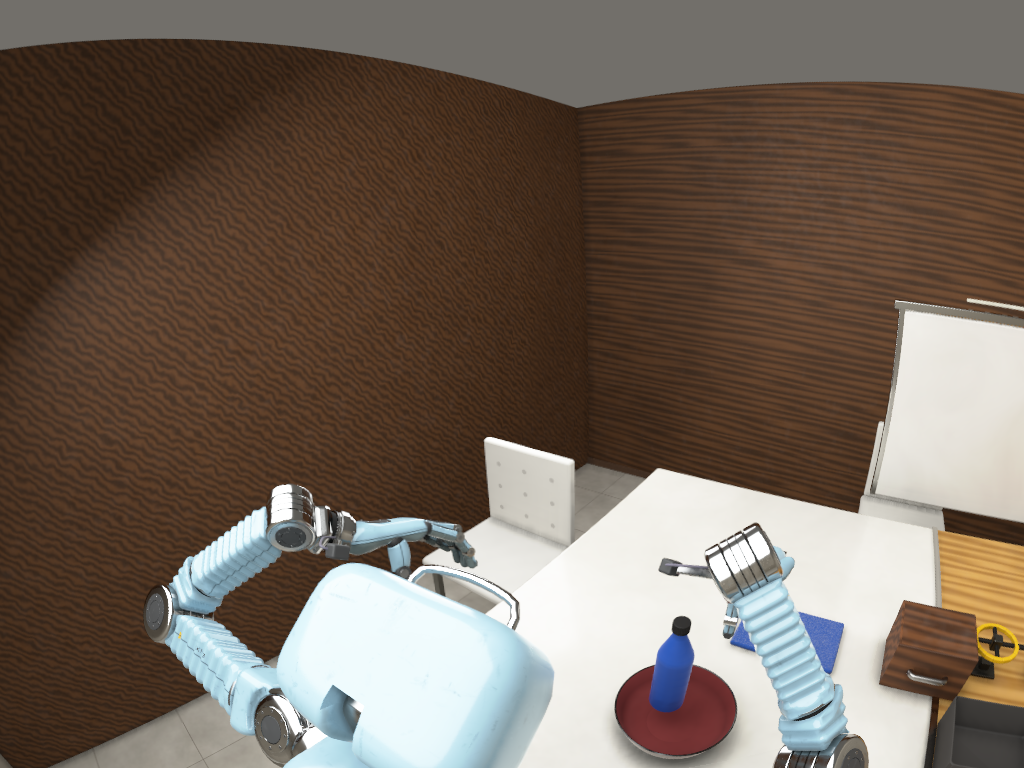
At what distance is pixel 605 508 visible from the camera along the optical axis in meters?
3.034

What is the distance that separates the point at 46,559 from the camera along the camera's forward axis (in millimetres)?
1104

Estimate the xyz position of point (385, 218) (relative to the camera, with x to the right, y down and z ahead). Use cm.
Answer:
(-54.0, -70.6, 203.9)

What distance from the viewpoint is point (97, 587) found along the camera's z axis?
1.252 m

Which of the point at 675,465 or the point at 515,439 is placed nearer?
the point at 515,439

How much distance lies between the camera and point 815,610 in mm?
1038

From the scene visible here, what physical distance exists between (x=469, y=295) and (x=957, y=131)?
270.4 centimetres

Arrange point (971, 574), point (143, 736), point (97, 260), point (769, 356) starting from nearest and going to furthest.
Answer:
1. point (971, 574)
2. point (97, 260)
3. point (143, 736)
4. point (769, 356)

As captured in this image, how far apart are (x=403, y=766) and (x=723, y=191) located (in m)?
2.935

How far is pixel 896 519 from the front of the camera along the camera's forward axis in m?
1.719

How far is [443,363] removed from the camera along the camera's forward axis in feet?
7.974

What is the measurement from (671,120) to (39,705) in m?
4.154

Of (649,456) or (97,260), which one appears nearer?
(97,260)

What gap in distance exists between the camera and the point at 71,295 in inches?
44.64

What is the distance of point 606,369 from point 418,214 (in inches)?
68.37

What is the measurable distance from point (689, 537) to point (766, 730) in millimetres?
729

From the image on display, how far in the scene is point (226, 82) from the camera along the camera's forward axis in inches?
54.27

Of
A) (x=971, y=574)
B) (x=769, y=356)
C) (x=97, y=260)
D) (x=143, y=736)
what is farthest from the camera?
(x=769, y=356)

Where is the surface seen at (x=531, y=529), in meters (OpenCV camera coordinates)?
(0.079, 0.586, 1.982)

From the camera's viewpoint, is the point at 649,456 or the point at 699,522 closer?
the point at 699,522

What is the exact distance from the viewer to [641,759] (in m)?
0.738

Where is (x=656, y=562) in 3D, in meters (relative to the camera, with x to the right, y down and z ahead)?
(0.411, 0.507, 1.340)

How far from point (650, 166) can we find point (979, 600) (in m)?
2.730
